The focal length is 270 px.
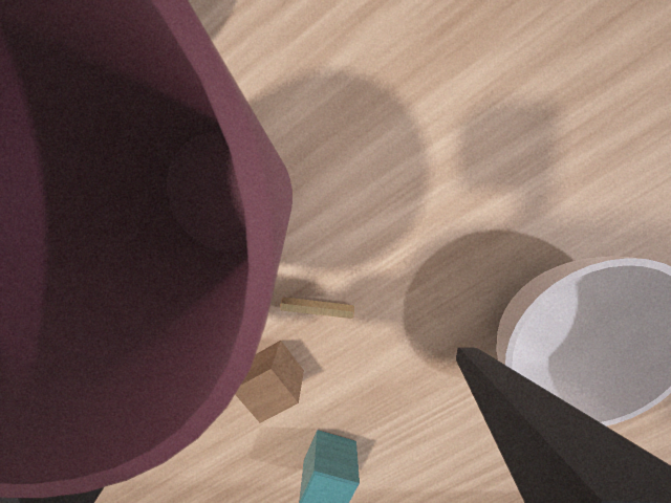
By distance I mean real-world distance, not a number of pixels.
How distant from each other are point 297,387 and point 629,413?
15.7 centimetres

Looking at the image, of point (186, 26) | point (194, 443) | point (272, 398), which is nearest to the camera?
point (186, 26)

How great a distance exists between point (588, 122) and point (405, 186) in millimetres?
85

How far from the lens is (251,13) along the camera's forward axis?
0.108 m

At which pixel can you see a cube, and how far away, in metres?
(272, 383), 0.127 metres

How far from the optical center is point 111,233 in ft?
0.311

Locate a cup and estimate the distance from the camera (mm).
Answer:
(125, 239), 99 mm

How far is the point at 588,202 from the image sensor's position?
12.8cm

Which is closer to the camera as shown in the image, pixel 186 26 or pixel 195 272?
pixel 186 26

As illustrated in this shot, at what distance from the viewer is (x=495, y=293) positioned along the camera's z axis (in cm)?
14.0

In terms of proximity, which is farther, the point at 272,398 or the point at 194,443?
the point at 194,443

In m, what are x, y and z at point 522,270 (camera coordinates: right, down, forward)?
(0.096, 0.010, 0.137)

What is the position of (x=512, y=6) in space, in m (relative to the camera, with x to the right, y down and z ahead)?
(0.072, -0.099, 0.108)

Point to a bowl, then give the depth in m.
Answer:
[594,334], 0.141 m

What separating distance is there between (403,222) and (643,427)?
0.655 ft

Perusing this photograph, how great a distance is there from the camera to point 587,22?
109 mm

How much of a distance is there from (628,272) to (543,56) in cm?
10.2

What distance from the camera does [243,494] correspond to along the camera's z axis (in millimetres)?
177

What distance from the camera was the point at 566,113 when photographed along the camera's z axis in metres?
0.118

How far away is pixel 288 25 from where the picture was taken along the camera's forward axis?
0.359ft
